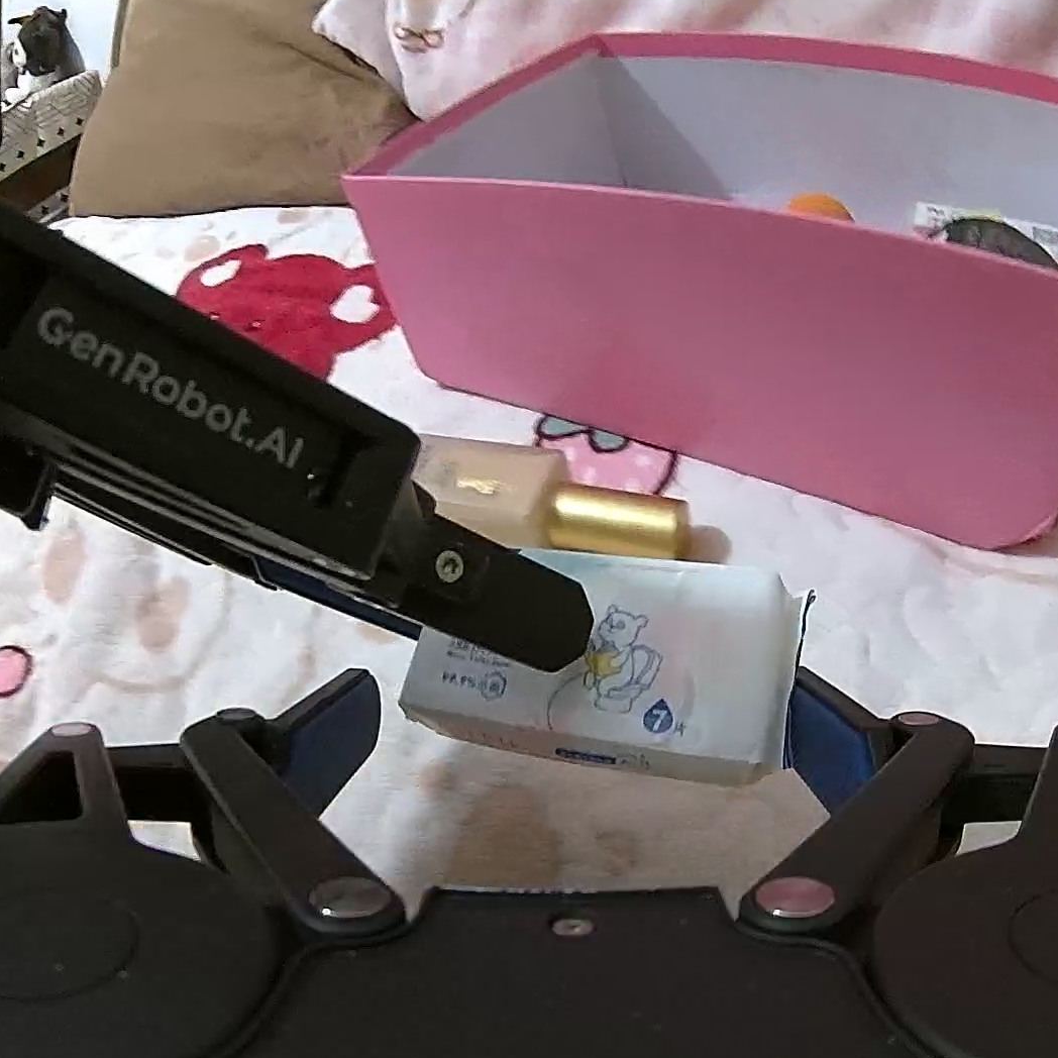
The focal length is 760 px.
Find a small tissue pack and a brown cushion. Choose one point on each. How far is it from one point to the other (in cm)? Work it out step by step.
Small tissue pack: at (683, 674), depth ≈ 13.0 cm
Brown cushion: at (224, 105), depth ≈ 55.1 cm
Offset across the image ≈ 51.4 cm
Depth offset = 55.1 − 13.0 = 42.1 cm
Total distance = √(offset across the image² + depth offset²) = √(51.4² + 42.1²) = 66.4 cm
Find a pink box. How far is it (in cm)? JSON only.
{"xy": [583, 246], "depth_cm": 23.5}
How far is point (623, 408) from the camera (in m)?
0.289
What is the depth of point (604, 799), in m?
0.195
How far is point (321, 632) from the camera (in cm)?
25.6
